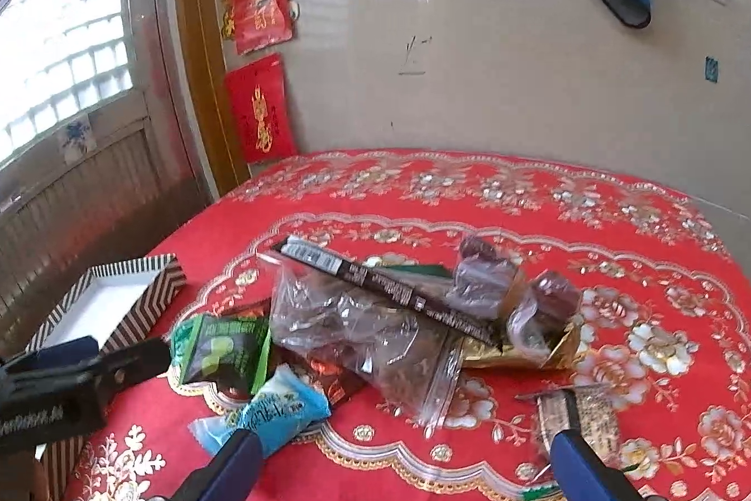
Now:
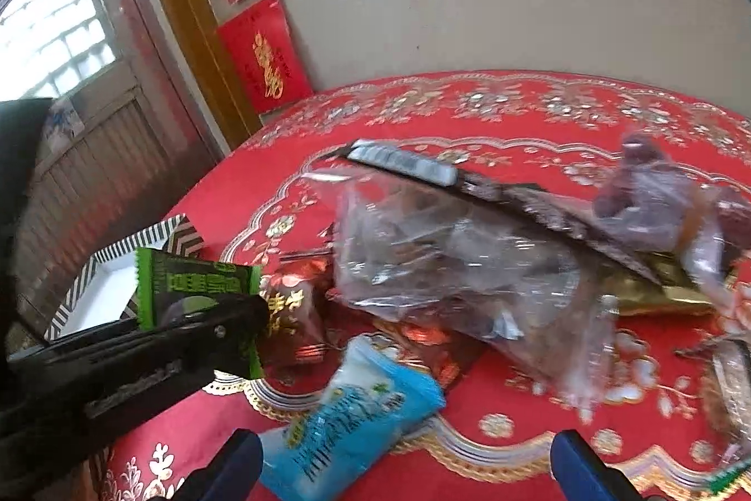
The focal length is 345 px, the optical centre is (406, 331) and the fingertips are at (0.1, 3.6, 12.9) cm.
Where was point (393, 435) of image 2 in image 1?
[295, 430]
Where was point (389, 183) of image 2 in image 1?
[304, 268]
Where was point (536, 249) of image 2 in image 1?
[391, 315]
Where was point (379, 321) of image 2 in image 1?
[296, 355]
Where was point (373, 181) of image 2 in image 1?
[295, 265]
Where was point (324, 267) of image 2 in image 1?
[263, 315]
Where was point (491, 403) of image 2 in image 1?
[363, 418]
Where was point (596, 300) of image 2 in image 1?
[445, 354]
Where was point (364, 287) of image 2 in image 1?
[285, 331]
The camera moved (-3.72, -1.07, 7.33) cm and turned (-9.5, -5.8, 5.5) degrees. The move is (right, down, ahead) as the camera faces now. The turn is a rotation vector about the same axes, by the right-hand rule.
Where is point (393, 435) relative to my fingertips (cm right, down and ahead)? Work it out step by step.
Same point in image 1: (295, 430)
Lens distortion: too large to triangulate
Depth by eye ≈ 13.0 cm
Right of the camera = (x − centre x) × depth ÷ focal length = (393 − 406) × 13.0 ÷ 345 = -0.5 cm
Down from the camera = (y − centre y) × depth ÷ focal length = (435 − 331) × 13.0 ÷ 345 = 3.9 cm
Offset = (right, down, depth) − fingertips = (-0.5, 3.9, 13.0) − (0.1, 3.6, 12.9) = (-0.6, 0.3, 0.1) cm
Between the fingers? yes
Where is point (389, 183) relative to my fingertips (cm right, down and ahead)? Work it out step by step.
Same point in image 1: (304, 268)
Lens distortion: too large to triangulate
Depth by eye ≈ 11.4 cm
Right of the camera ≈ -0.6 cm
Down from the camera ≈ -5.2 cm
Offset = (right, down, depth) − fingertips = (-0.6, -5.2, 11.4) − (0.1, 3.6, 12.9) = (-0.7, -8.8, -1.5) cm
Between the fingers? no
